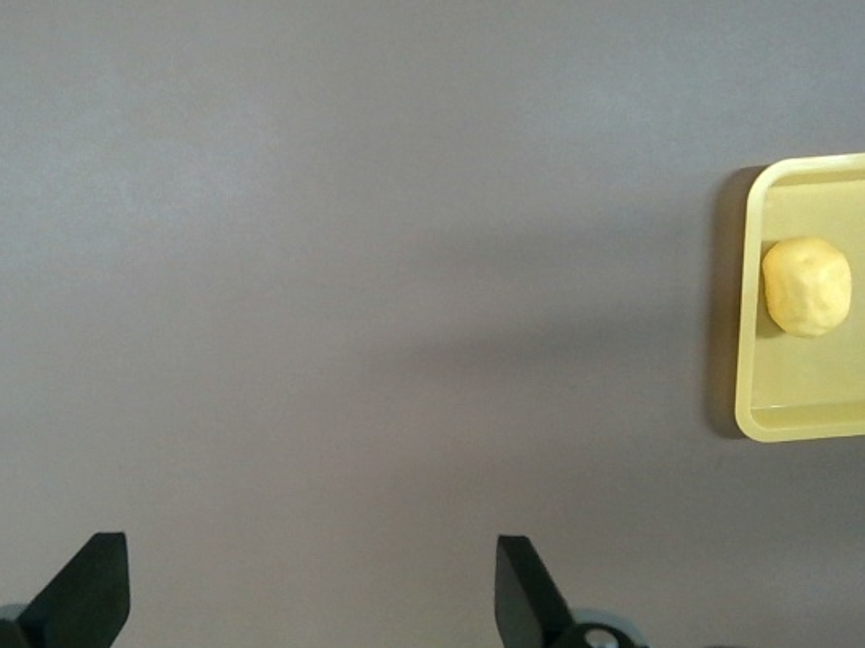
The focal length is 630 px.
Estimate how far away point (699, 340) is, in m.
0.591
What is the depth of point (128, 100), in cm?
54.5
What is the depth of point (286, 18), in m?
0.535
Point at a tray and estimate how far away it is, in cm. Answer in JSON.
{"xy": [797, 385], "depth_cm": 60.4}
